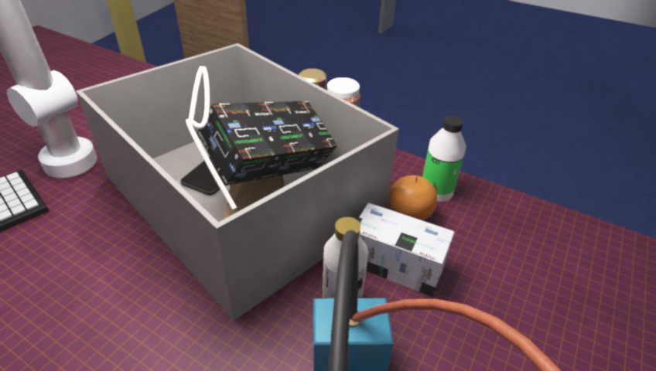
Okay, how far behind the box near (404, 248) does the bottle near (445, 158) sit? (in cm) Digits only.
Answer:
12.5
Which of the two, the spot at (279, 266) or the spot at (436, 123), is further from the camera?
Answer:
spot at (436, 123)
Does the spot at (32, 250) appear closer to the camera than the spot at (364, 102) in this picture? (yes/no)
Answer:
yes
